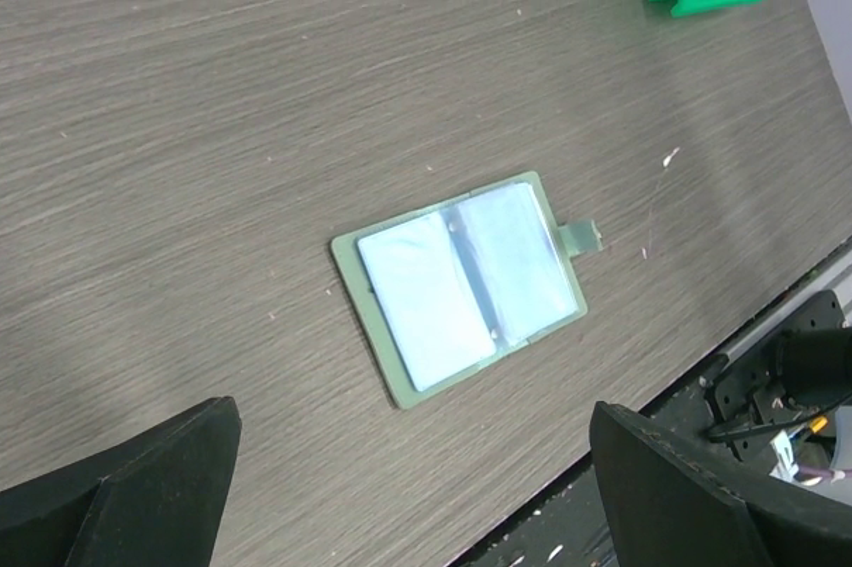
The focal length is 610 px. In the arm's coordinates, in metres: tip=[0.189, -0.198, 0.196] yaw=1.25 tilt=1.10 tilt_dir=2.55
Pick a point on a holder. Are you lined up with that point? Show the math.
Holder: at (469, 287)
Where the gripper would land, going straight down: (249, 424)
Error right in the image ≈ 0.126 m
Error up in the image ≈ 0.084 m
Image right, in the arm's axes = (cos(yaw), sin(yaw)) = (cos(1.25), sin(1.25)) = (0.315, 0.949)
Image up, in the arm's axes = (-sin(yaw), cos(yaw)) = (-0.949, 0.315)
Move = error right × image right + error up × image up = 0.126 × (0.315, 0.949) + 0.084 × (-0.949, 0.315) = (-0.040, 0.146) m
Goal = tip + move = (0.189, -0.198) + (-0.040, 0.146) = (0.149, -0.052) m
Length of the move = √((-0.040)² + 0.146²) = 0.151 m
Lined up (within 0.02 m)? 0.151 ≥ 0.02, so no
